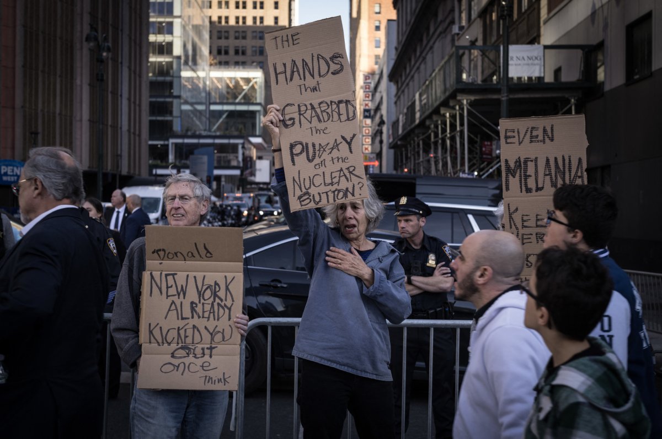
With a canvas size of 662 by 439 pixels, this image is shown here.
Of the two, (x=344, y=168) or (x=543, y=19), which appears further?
(x=543, y=19)

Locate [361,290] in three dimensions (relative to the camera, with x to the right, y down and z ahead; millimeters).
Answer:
(164, 381, 3654)

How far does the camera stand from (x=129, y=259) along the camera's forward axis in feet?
12.3

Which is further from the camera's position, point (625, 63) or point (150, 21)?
point (150, 21)

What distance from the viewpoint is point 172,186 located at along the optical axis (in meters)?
3.97

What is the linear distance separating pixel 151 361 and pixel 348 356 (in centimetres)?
105

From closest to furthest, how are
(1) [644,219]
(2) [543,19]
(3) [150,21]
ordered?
(1) [644,219]
(2) [543,19]
(3) [150,21]

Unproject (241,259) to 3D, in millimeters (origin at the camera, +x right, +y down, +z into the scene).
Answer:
(-486, 215, 3695)

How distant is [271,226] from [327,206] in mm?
4300

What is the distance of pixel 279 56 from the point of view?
12.5ft

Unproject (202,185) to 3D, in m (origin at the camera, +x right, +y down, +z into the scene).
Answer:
(-0.77, -0.21, 4.10)

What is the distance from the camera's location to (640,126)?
1617 cm

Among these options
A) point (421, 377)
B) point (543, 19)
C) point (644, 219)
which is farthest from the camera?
point (543, 19)

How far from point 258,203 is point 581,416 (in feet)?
138

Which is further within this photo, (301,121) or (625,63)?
(625,63)

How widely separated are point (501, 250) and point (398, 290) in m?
1.11

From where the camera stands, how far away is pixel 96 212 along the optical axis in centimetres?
830

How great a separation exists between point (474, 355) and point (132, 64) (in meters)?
59.7

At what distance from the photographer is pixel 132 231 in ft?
35.7

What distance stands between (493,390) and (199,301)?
1.79m

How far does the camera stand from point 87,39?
21.9 m

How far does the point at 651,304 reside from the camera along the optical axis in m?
9.10

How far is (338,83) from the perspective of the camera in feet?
12.5
